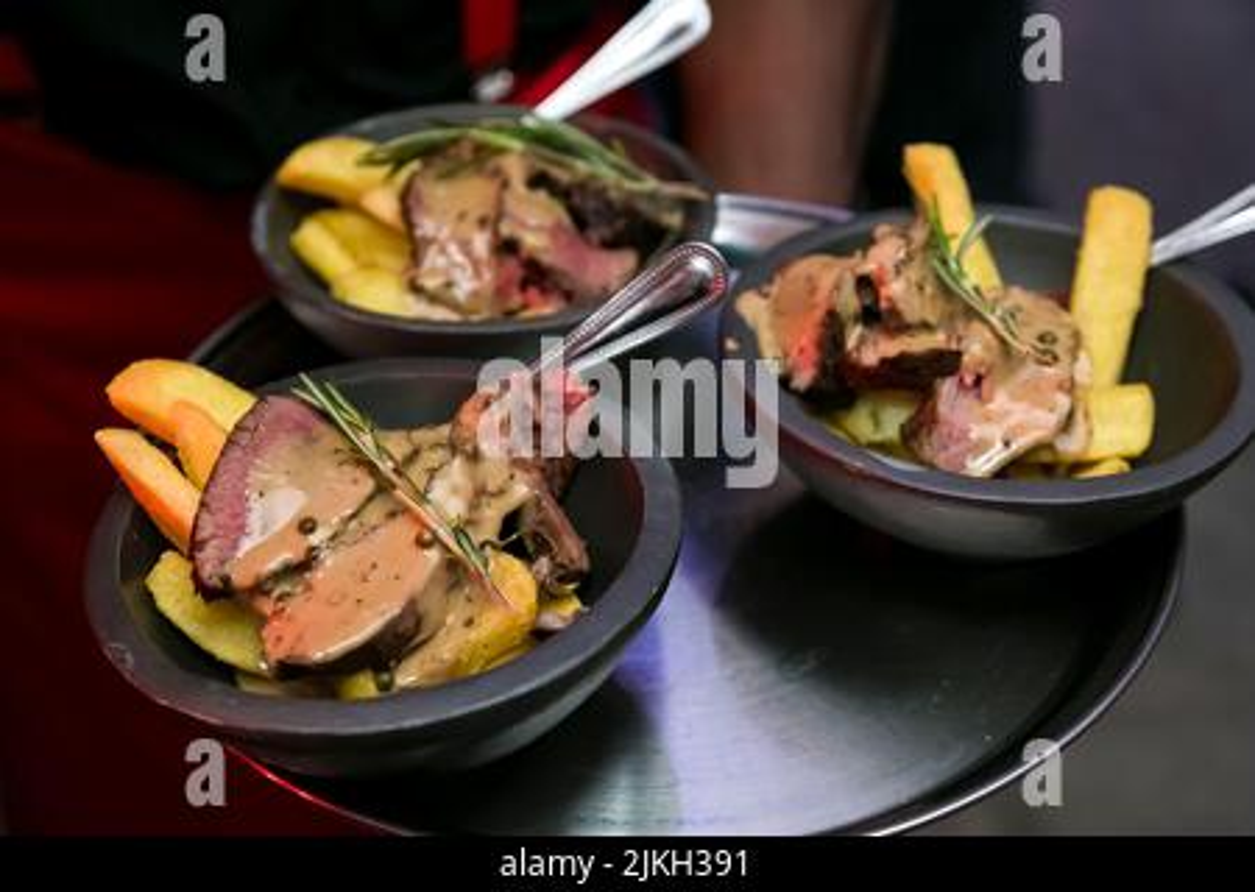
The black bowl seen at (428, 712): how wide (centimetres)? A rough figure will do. 13 cm
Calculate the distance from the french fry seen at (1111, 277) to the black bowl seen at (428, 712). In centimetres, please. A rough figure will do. 25 cm
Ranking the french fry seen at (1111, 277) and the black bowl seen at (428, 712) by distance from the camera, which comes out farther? The french fry
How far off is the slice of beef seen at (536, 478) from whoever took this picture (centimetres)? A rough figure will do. 55 cm
